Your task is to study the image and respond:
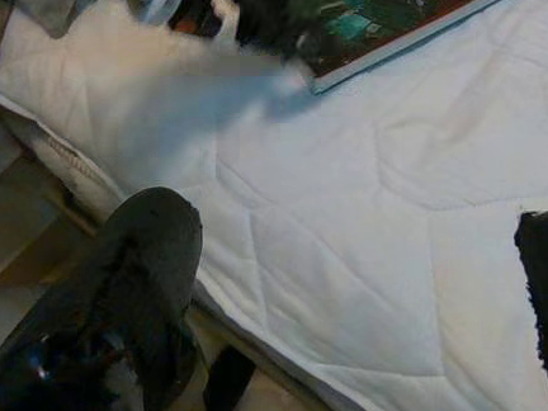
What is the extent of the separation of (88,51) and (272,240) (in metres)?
0.233

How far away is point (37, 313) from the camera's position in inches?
2.65

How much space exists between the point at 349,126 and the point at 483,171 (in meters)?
0.091

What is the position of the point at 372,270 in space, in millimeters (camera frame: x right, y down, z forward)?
(59, 39, 306)

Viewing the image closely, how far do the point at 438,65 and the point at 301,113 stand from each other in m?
0.101

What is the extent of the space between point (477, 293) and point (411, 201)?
0.215ft

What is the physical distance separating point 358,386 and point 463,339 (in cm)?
7.8

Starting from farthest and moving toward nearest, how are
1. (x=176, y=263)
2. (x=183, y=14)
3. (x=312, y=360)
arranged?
(x=312, y=360), (x=183, y=14), (x=176, y=263)

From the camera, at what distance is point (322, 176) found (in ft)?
1.083

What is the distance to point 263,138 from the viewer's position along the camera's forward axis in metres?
0.352

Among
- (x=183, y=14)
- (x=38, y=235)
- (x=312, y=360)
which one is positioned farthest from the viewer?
(x=38, y=235)

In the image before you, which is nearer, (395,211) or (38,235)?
(395,211)

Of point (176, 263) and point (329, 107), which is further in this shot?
point (329, 107)

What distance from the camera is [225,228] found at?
0.357m

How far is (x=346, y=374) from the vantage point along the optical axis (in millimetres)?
326

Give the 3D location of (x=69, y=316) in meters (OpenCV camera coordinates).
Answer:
(-0.025, 0.013, 0.066)

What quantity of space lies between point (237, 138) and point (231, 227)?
0.062 meters

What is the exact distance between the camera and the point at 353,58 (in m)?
0.342

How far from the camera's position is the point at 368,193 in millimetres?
318

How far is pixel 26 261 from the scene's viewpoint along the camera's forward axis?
3.048 ft

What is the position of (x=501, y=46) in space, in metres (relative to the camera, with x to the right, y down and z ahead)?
(0.159, -0.111, 0.341)

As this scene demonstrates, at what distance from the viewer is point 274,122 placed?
35.3 centimetres

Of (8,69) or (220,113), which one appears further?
(8,69)
